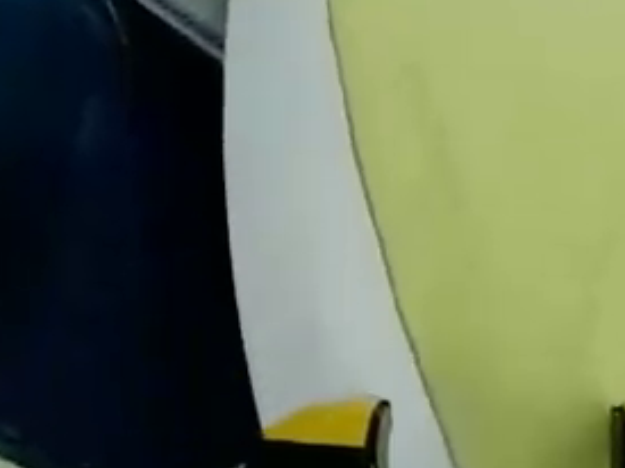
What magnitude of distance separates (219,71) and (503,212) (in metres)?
0.175

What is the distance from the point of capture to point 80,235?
175 millimetres

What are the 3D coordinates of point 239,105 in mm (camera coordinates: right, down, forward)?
(-31, -49, 188)

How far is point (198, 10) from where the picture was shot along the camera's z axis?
0.737ft

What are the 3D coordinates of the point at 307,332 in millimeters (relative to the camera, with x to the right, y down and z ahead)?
(-2, 29, 144)

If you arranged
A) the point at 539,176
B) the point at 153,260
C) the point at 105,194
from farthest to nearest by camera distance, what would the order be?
the point at 153,260 → the point at 105,194 → the point at 539,176

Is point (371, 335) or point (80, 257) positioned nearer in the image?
point (371, 335)

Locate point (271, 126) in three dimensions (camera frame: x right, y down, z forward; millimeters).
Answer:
(-16, -39, 178)

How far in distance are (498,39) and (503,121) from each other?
0.038 metres

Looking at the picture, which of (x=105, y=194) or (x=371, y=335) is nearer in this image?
(x=371, y=335)

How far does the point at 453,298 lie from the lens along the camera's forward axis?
13.2 cm

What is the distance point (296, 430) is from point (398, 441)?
0.038 meters

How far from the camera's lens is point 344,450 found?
3.64 inches

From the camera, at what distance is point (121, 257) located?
19.5 cm

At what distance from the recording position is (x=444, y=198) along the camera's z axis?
0.143m

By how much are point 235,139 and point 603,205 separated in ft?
0.435

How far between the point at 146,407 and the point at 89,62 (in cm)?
15.3

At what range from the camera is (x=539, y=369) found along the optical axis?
11.7 centimetres

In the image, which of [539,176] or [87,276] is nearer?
[539,176]

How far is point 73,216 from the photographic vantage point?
0.562ft

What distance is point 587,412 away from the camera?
108 mm

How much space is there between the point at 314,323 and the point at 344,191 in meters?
0.043

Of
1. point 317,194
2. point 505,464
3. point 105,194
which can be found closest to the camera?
point 505,464
